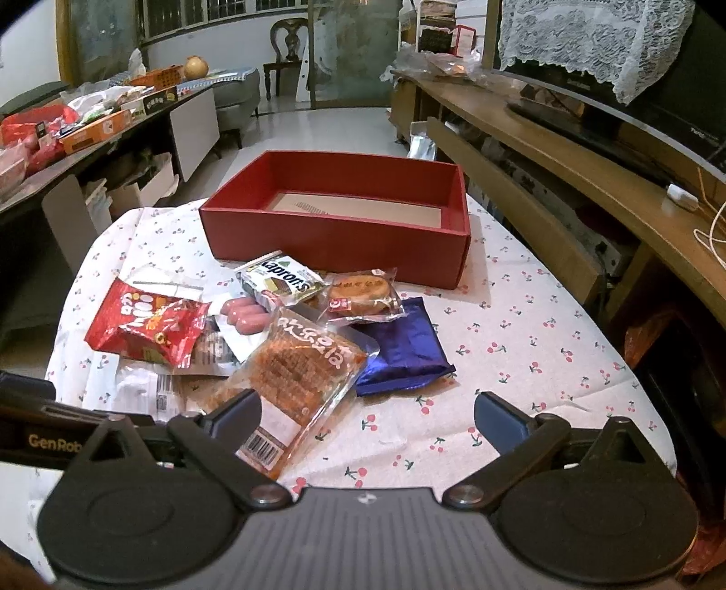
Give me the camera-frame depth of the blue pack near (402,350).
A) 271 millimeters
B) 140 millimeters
A) 271 millimeters
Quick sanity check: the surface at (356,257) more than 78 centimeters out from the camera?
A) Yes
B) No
B) No
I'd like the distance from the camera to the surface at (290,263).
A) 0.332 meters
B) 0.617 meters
A) 0.332 meters
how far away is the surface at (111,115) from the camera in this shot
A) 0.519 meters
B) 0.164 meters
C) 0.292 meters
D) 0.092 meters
A) 0.519 meters
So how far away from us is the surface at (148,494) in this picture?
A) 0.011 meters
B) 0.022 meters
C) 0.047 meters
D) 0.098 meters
C) 0.047 meters
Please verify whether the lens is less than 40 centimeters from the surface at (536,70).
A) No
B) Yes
A) No
